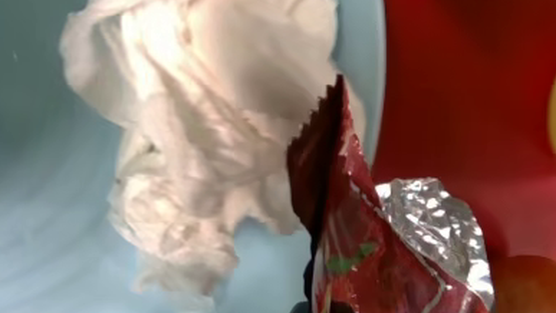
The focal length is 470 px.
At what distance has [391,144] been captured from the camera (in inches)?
5.00

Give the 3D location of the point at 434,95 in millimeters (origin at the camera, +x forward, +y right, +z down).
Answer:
(126, 44, -17)

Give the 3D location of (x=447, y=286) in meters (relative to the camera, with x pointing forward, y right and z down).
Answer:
(0.096, 0.036, 0.028)

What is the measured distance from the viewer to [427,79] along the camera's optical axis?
4.88 inches

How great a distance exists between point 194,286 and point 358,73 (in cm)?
5.9

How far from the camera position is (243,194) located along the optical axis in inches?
3.96

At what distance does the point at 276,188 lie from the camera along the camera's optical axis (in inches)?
4.04

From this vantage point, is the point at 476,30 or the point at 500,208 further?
the point at 500,208

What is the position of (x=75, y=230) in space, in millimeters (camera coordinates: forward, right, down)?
(110, -45, 17)

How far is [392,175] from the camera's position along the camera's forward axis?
0.13 meters

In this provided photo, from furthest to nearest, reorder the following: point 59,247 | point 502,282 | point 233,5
point 502,282 → point 59,247 → point 233,5

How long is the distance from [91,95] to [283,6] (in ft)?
0.13

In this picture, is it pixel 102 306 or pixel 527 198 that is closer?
pixel 102 306

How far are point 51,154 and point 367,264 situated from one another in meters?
0.07

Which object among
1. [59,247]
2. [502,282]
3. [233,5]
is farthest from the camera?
[502,282]

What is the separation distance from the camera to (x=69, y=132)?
4.07 inches

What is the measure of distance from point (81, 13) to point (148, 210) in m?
0.04

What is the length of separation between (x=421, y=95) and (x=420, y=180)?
2.4cm

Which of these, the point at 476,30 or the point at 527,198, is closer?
the point at 476,30

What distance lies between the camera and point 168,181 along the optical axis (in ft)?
0.32

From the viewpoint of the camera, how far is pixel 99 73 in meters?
0.09

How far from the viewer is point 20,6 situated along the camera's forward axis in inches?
3.71

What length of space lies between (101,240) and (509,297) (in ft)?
0.37
